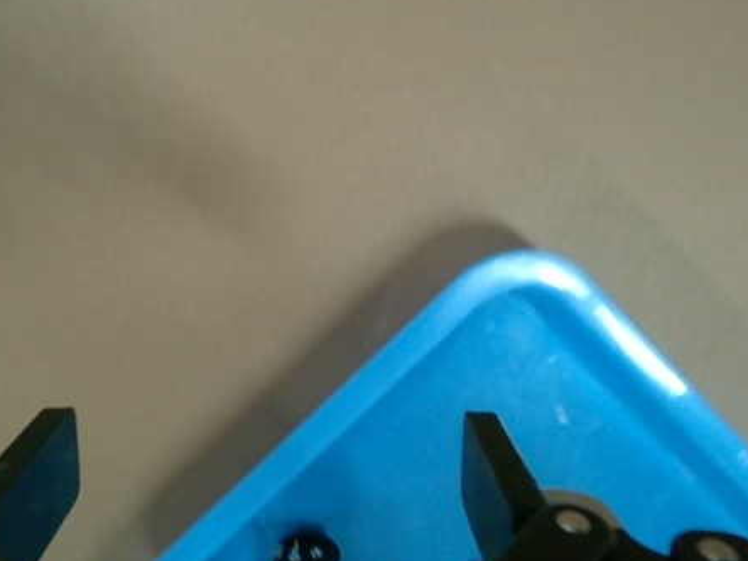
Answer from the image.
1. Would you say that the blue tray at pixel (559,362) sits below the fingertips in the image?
no
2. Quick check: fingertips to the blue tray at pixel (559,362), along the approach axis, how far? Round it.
5 in
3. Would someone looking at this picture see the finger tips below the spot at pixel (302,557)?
no
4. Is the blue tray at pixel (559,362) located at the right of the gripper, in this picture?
yes
